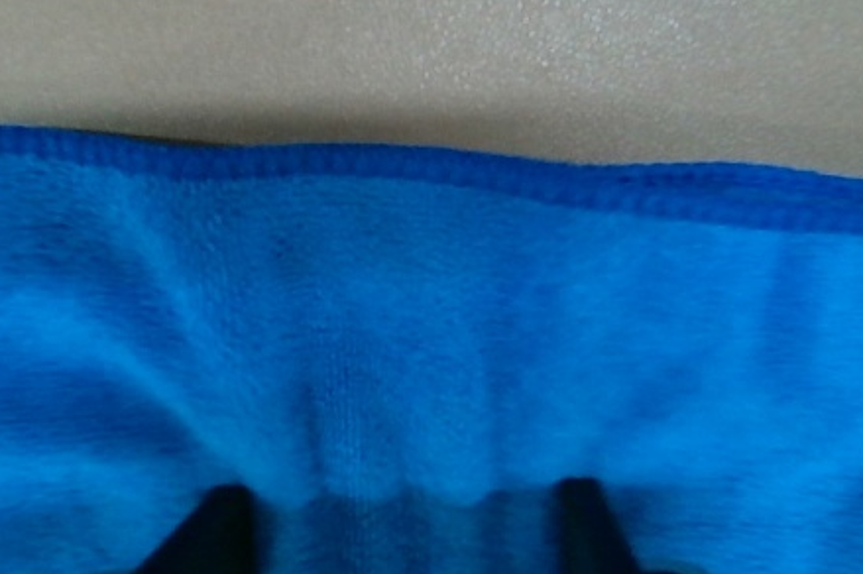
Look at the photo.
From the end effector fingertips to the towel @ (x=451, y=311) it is 5.5 cm.
